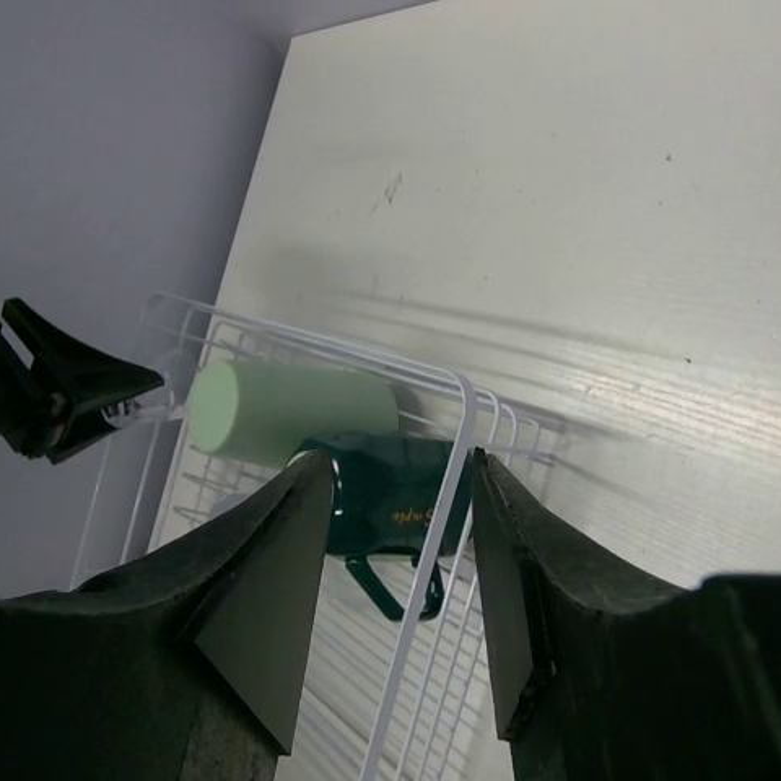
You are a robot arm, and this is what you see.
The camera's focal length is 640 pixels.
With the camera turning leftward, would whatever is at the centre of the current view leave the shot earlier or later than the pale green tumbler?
earlier
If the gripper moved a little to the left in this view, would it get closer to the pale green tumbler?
yes
